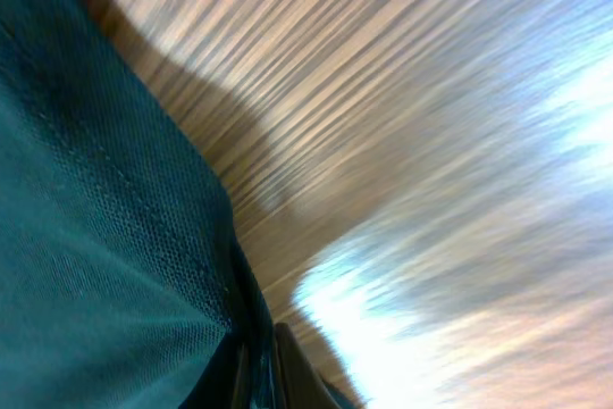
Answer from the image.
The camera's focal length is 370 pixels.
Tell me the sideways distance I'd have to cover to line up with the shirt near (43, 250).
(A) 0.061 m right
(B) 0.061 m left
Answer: (B)
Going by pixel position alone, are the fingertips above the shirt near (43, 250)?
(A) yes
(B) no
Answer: (B)
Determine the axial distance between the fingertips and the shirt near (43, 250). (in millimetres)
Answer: 14 mm
